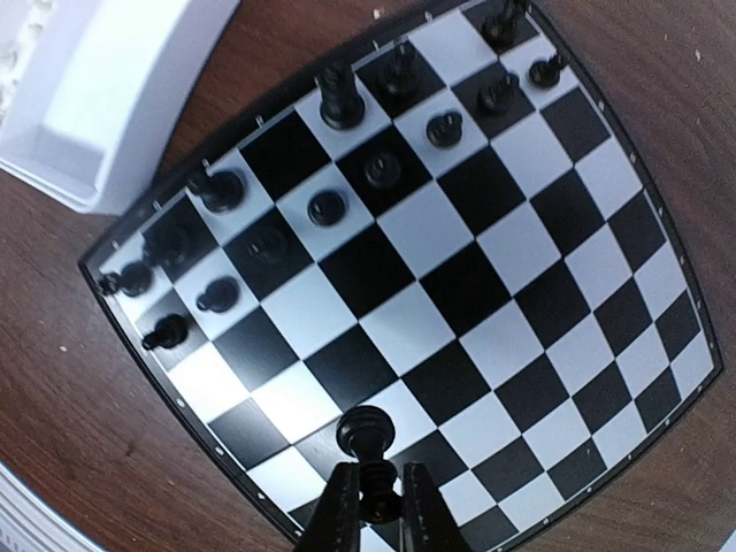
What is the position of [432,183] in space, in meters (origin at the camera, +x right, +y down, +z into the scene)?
(0.026, -0.039, 0.165)

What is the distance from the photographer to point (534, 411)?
0.17 metres

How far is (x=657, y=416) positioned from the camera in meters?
0.18

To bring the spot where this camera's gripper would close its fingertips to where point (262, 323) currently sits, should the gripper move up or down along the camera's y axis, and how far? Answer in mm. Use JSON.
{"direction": "up", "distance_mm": 32}

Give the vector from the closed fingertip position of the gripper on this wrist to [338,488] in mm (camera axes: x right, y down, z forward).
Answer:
(-9, -7, -15)

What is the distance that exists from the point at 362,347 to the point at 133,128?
0.14 metres

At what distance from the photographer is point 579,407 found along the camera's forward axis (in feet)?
0.58

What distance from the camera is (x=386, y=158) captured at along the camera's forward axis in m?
0.16

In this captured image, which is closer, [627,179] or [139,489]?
[627,179]

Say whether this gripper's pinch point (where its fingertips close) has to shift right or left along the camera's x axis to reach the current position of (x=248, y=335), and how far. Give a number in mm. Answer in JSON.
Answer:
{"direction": "left", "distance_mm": 58}

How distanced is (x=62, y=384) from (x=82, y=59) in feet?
0.67

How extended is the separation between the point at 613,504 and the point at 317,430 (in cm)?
21.1

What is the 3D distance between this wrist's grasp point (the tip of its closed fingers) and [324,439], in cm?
9.0

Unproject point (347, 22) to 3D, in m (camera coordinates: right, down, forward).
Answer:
(-0.014, -0.130, 0.174)

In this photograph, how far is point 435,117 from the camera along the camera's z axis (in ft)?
0.53

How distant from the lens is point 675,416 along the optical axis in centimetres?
17.9

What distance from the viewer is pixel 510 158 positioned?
16.5 cm

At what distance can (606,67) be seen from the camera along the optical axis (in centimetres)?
17.7

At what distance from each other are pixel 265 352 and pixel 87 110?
0.575 ft

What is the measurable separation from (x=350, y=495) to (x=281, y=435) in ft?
0.36

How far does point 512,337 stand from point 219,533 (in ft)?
0.70

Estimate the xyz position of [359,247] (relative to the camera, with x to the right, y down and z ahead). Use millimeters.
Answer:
(-6, -11, 167)

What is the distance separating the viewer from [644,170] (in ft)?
0.55

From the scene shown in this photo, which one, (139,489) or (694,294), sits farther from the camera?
(139,489)
